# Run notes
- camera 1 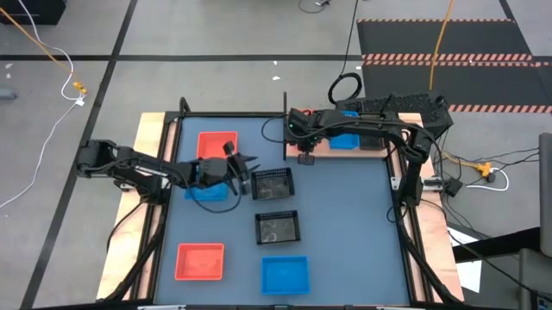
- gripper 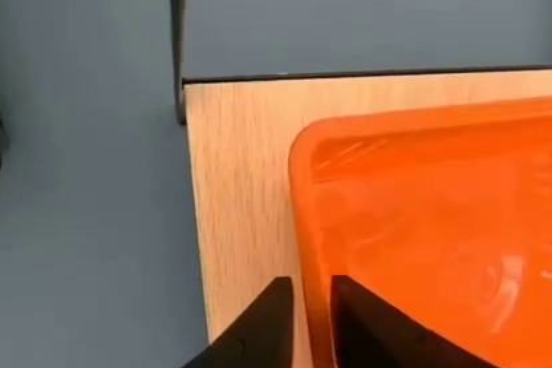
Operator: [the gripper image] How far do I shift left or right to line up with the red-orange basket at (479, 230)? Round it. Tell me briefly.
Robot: Looks like 7 cm to the right.
